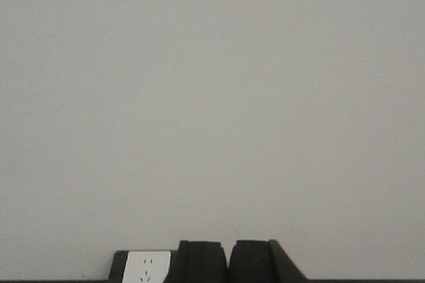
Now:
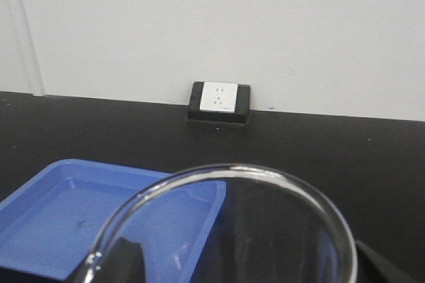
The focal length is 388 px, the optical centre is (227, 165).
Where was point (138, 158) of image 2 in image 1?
out of view
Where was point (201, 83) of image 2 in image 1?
[125, 253]
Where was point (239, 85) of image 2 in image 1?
[173, 252]
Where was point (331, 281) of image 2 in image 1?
out of view
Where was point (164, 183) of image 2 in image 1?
out of view
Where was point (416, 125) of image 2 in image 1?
out of view
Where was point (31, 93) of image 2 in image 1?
out of view
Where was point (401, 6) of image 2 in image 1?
[346, 158]
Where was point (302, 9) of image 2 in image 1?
[239, 165]
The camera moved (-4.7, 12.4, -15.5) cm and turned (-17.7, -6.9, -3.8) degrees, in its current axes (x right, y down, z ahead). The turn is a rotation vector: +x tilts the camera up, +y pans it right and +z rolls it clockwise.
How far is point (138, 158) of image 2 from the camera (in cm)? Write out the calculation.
Match in image 1: out of view, so can't triangulate
Depth by eye ≈ 79.0 cm
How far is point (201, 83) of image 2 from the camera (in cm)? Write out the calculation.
Match in image 1: (125, 253)
Lens distortion: small
Without the rotation = (125, 253) rotated by (17.7, 6.9, 3.8) degrees = (174, 126)
Disparity in y = 126 − 83 = 43 px
Pixels from centre = 126 − 165 = -39 px
Depth = (focal length × move down − pixels from centre × move ahead) ÷ disparity = (388 × 12.4 − (-39) × (-15.5)) ÷ 43 = (4811.2 − 604.5) ÷ 43 = 4206.7 ÷ 43 = 97.8 cm
